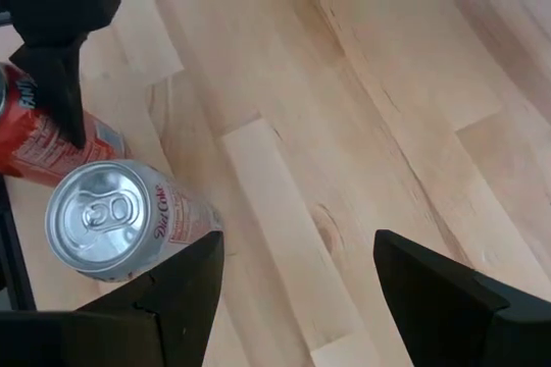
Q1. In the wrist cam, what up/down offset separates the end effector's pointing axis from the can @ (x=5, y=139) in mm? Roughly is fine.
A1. 16 millimetres up

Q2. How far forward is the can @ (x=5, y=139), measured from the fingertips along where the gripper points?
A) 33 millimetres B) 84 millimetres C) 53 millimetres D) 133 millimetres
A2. B

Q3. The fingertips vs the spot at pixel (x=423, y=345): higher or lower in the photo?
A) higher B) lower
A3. A

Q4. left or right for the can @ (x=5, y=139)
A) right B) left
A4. B

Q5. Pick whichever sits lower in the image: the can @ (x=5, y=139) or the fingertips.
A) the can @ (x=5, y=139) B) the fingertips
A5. B

